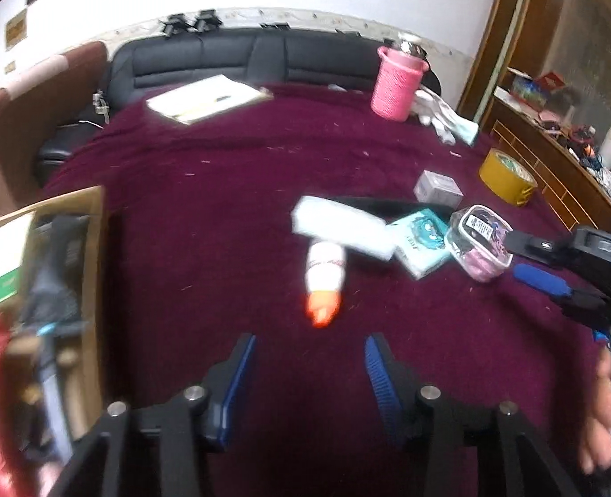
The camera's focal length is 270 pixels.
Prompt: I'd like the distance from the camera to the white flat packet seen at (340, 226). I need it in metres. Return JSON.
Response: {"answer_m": 0.210}

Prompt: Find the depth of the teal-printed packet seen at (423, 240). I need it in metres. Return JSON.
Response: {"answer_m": 0.239}

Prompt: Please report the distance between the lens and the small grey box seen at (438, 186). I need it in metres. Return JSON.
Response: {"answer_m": 0.282}

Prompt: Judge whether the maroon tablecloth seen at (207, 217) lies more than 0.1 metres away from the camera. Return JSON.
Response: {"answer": true}

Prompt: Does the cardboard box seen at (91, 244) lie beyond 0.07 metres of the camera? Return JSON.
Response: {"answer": true}

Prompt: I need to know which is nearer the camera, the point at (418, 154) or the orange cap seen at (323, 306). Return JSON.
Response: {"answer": "orange cap seen at (323, 306)"}

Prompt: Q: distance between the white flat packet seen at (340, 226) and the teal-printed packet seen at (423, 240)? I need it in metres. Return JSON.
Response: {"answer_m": 0.087}

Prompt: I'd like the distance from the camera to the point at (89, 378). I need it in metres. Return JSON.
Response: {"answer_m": 0.104}

